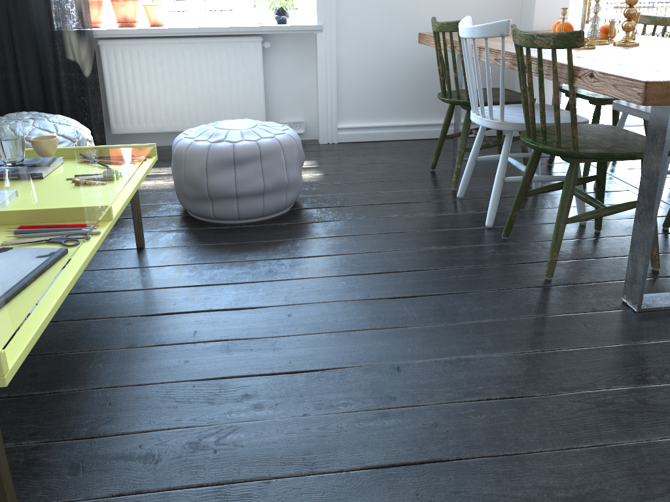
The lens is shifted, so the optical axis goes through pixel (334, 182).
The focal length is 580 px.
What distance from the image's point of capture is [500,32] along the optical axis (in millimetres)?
2161

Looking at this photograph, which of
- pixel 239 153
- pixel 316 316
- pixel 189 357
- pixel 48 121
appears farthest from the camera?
pixel 48 121

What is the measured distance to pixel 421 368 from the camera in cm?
150

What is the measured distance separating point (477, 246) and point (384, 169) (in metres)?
1.10

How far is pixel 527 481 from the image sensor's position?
1.15m

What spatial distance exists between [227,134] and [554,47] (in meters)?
1.37

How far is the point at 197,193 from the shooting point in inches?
96.4

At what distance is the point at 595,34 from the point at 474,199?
906 millimetres

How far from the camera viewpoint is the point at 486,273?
2016 mm

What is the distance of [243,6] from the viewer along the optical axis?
4014 millimetres

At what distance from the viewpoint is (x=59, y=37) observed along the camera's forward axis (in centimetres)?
337

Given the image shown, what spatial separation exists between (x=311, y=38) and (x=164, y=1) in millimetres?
979

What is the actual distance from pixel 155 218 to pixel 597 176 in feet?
6.11

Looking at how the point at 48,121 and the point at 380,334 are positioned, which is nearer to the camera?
the point at 380,334

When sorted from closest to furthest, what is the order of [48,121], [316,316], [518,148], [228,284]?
[316,316], [228,284], [48,121], [518,148]

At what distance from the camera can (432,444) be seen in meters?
1.24

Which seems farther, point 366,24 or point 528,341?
point 366,24

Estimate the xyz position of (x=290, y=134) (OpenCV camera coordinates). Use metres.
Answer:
(-0.20, -0.22, 2.60)

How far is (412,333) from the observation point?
1663mm

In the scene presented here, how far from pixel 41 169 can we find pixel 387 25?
23.3ft

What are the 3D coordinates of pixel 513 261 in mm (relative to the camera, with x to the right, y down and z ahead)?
(653, 290, 2101)

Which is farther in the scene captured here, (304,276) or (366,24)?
(366,24)

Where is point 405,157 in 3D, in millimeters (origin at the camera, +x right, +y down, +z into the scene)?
(427, -153, 3496)
